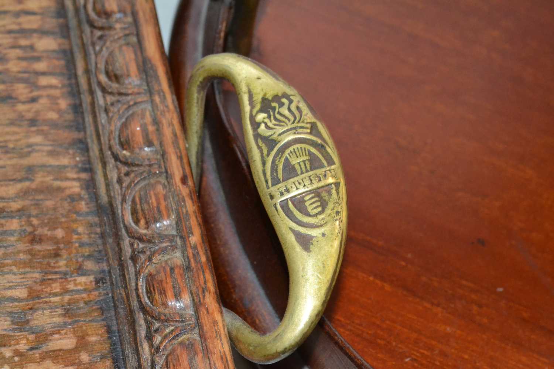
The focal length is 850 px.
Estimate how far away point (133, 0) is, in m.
0.357
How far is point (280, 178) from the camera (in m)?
0.303
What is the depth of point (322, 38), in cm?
39.0
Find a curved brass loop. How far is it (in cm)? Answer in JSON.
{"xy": [282, 192], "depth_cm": 30.1}
